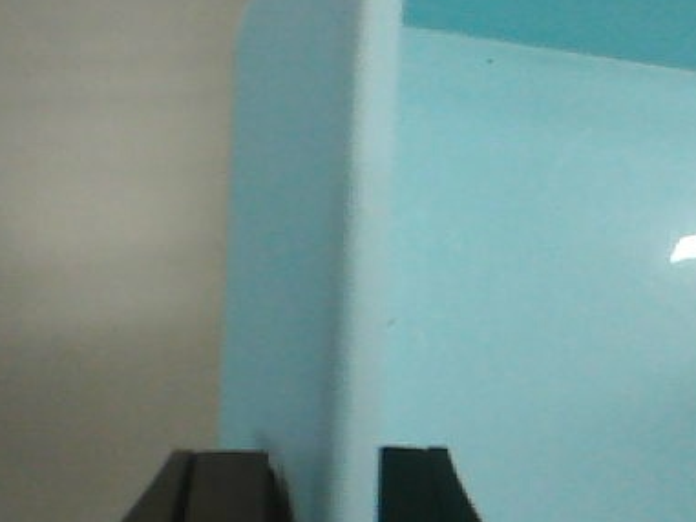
More than 5in between the camera and the point at (490, 426)? Yes or no?
Yes
Which of the point at (291, 444) or the point at (654, 194) is the shorter distance from the camera?
The point at (291, 444)
i need the depth for the pale blue bin at (609, 325)
A rough figure will do.
9in
Give me the depth of the point at (627, 31). A rough figure will do.
9in
how far is the pale blue bin at (609, 325) from the point at (552, 31) in real life
A rough figure will do.
3in
Give the depth of the point at (488, 227) relative to the camera. A rough figure will do.
9in
Depth of the point at (552, 31) from the viewer? A rough figure will do.
9in
